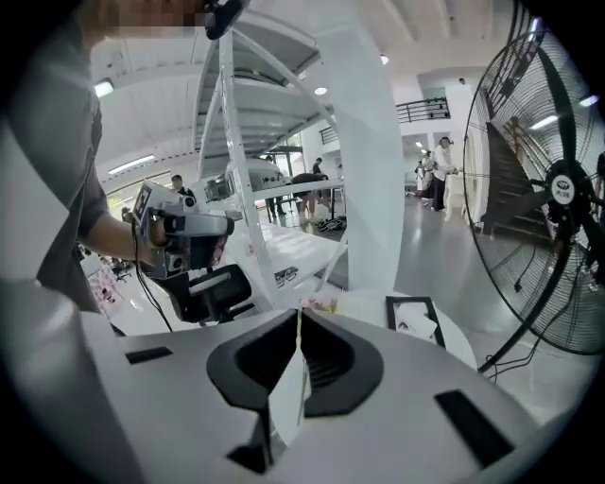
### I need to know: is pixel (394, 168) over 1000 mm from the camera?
no

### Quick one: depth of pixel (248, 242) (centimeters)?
Roughly 80 cm from the viewpoint.

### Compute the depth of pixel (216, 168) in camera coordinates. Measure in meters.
About 1.32 m.

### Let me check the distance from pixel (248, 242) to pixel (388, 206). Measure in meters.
Just about 0.75 m.

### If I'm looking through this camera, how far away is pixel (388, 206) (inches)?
It's roughly 21 in from the lens.

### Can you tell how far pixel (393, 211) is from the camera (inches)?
Roughly 22 in.

